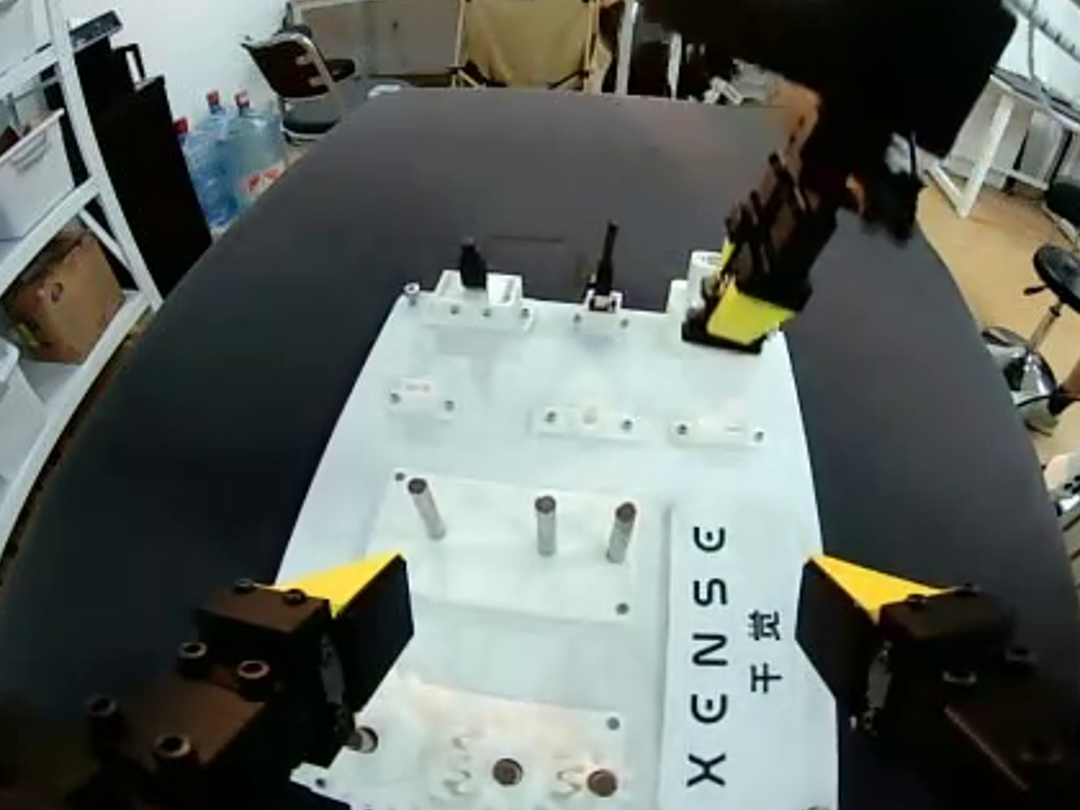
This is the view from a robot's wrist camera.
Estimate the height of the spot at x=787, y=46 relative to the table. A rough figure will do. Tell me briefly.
Its height is 8 inches.
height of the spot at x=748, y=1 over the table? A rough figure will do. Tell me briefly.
It's 8 inches up.
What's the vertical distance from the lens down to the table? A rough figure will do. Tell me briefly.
It's 9 inches up.
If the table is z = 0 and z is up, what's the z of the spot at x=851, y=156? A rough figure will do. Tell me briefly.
Its height is 7 inches.
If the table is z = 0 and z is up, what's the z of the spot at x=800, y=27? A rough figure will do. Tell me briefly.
Its height is 8 inches.
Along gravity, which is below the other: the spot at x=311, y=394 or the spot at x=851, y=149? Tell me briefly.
It's the spot at x=311, y=394.
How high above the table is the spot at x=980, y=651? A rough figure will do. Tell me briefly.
It's 6 inches up.
